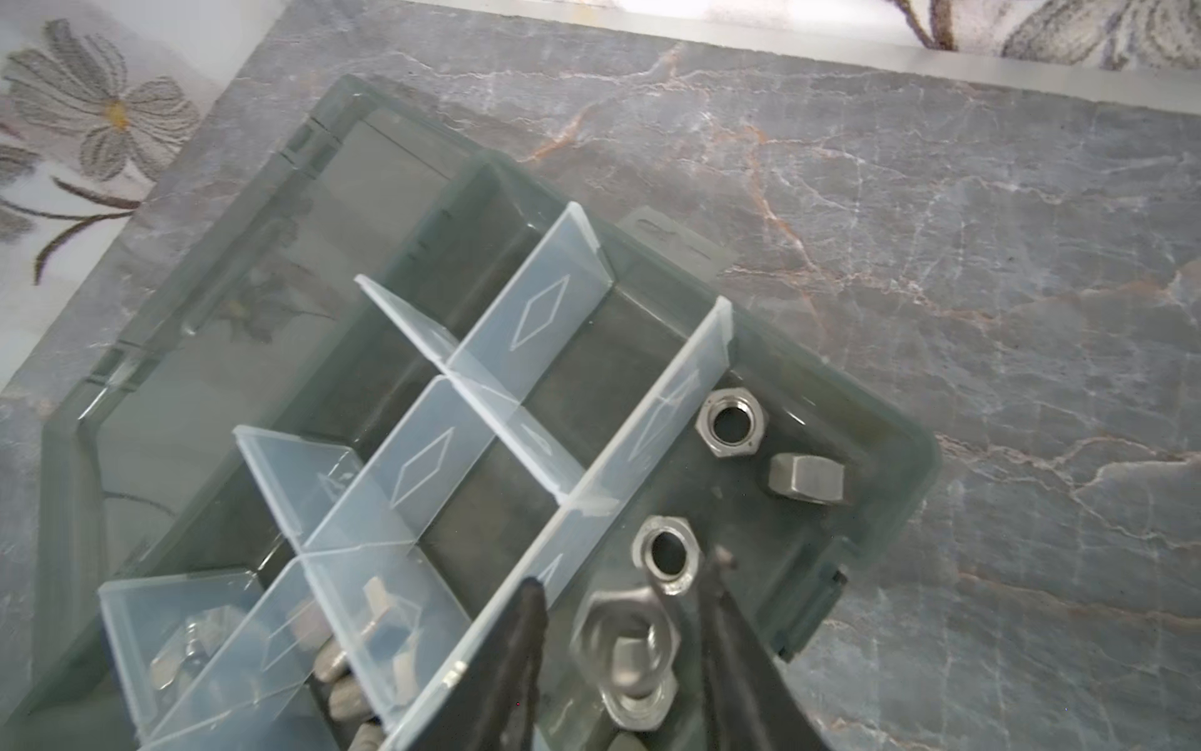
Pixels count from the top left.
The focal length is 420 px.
Prompt: In the real world, how wide is the silver nut at (748,424)? Tell me briefly.
Response: 1.1 in

